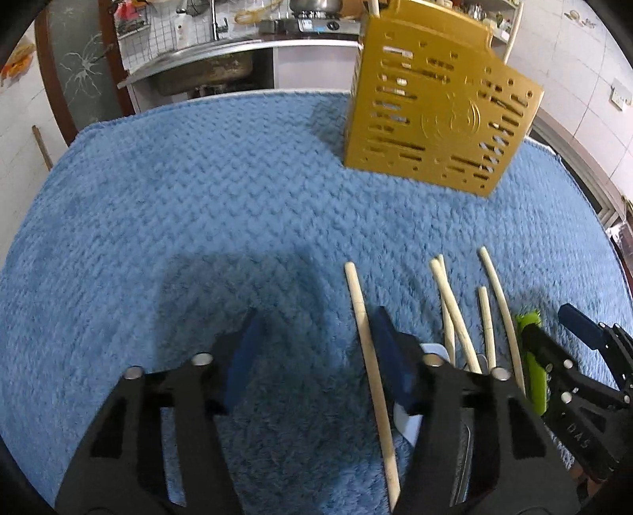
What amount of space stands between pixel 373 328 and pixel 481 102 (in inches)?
6.99

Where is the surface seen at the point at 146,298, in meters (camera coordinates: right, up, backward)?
(-0.107, -0.029, -0.126)

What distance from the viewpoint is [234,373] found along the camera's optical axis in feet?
0.24

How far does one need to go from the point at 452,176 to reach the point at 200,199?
0.21 m

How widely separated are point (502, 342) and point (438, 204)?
12.2 centimetres

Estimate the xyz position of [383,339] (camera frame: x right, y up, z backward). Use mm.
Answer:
(29, -37, -97)

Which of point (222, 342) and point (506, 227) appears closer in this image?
point (222, 342)

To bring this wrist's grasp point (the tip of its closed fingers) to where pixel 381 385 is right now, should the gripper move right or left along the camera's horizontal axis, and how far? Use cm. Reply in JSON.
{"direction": "right", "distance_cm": 3.3}

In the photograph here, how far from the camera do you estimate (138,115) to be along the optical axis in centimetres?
27.0

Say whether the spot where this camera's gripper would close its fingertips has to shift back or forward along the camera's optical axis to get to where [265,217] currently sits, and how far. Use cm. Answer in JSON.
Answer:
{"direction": "forward", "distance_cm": 3.4}

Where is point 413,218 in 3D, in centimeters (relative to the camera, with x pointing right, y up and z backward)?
(7.3, 2.6, -17.3)

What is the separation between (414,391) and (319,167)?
0.588 feet

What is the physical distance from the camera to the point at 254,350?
0.320 feet

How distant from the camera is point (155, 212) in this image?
16.3 cm

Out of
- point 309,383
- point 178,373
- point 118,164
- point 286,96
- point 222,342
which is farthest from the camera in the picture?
point 286,96

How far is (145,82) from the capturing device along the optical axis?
0.61 m

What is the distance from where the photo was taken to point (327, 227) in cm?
16.2

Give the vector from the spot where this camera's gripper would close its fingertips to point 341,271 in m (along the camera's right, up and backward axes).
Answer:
(0.015, 0.024, -0.014)

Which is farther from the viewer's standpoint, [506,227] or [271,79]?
[271,79]

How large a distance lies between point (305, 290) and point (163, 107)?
36.4 centimetres

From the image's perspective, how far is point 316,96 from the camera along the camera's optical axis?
287 millimetres

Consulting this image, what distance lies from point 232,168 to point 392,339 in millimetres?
179

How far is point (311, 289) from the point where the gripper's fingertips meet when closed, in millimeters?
16

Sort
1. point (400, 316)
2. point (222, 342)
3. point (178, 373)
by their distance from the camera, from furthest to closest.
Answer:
point (400, 316) > point (222, 342) > point (178, 373)

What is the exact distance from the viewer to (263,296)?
0.13m

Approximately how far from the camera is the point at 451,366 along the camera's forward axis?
68mm

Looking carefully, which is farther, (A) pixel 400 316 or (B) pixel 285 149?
(B) pixel 285 149
